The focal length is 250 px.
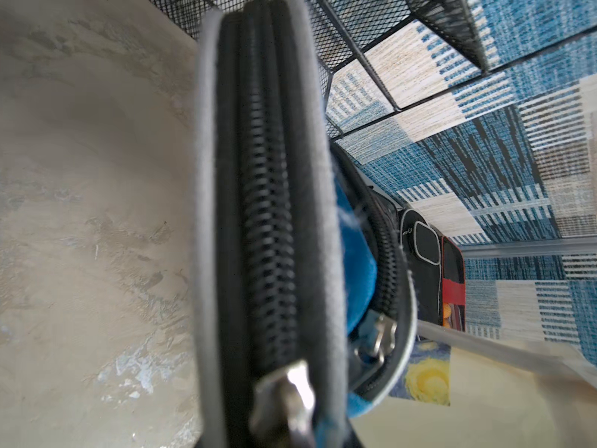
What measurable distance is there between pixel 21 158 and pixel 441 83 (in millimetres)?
487

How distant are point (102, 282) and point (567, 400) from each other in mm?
352

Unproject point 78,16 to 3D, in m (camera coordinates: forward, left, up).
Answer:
(0.211, 0.205, 0.181)

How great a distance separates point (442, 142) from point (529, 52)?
166 millimetres

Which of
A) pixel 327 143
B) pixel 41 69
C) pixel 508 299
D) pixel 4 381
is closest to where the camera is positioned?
pixel 327 143

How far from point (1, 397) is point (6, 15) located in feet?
0.89

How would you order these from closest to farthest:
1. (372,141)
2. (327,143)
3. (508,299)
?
(327,143) → (372,141) → (508,299)

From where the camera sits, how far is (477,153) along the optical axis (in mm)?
496

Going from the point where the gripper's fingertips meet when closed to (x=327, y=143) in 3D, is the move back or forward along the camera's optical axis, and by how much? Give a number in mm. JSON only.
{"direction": "back", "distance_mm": 29}

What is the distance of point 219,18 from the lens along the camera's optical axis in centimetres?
7.5

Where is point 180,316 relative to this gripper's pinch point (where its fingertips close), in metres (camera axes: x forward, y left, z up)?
(0.149, 0.112, -0.039)

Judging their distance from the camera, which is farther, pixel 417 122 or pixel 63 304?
pixel 417 122

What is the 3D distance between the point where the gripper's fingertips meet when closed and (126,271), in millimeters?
193

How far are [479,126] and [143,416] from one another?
0.58 meters

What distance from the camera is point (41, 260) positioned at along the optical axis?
7.05 inches

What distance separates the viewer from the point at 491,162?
513mm

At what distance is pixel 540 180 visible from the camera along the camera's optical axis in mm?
541

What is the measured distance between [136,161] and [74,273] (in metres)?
0.11

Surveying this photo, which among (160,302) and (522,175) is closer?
(160,302)

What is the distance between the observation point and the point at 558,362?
0.20 m

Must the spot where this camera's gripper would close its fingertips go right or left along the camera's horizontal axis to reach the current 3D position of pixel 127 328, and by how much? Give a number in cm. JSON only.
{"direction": "left", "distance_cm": 14.5}

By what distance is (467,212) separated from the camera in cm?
69.0

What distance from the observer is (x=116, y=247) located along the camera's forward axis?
214 mm

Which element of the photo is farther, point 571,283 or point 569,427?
point 571,283

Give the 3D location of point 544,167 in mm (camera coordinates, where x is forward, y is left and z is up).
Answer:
(506, -456, 100)

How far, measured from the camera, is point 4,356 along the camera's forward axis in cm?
16.1

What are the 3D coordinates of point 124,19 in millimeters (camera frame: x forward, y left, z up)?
(239, 180, 198)
